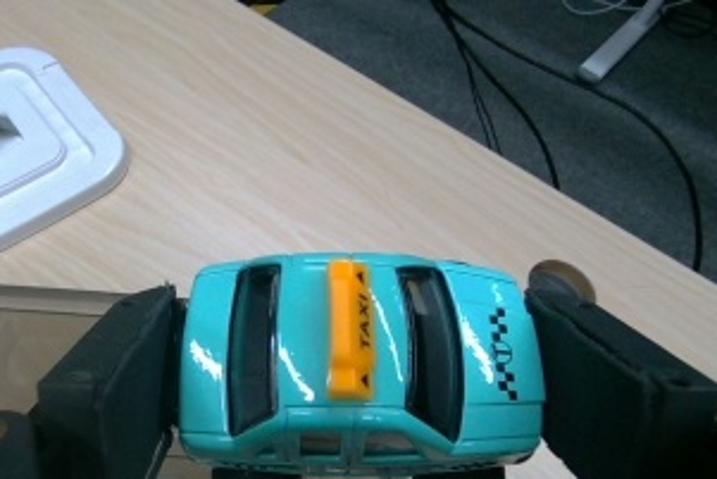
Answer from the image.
<question>teleop here, will the teal toy taxi fit between the pads at 78 mm open?</question>
<answer>Yes</answer>
<question>Work out how long the teal toy taxi is. (in millimeters) No need to be exact.</question>
<answer>59 mm</answer>
<question>Report the depth value at the teal toy taxi. (in millimeters) No need to be exact.</question>
<answer>76 mm</answer>
